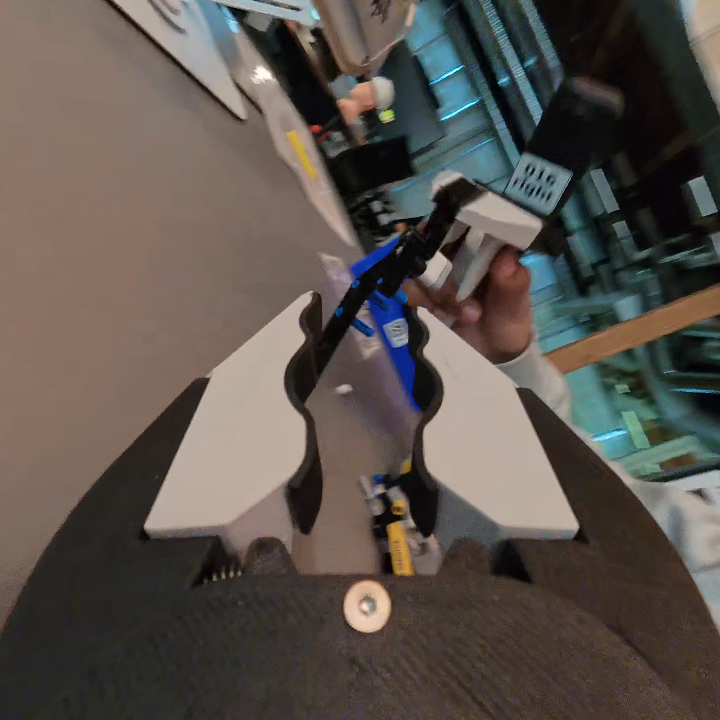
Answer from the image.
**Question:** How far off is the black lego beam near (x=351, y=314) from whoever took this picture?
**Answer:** roughly 0.153 meters

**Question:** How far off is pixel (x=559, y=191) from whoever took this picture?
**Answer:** roughly 0.269 meters

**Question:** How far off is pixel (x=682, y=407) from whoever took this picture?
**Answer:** roughly 3.964 meters

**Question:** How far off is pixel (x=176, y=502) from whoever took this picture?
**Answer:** roughly 0.069 meters

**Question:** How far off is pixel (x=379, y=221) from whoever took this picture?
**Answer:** roughly 4.232 meters

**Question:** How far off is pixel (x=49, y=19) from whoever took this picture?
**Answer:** roughly 0.186 meters

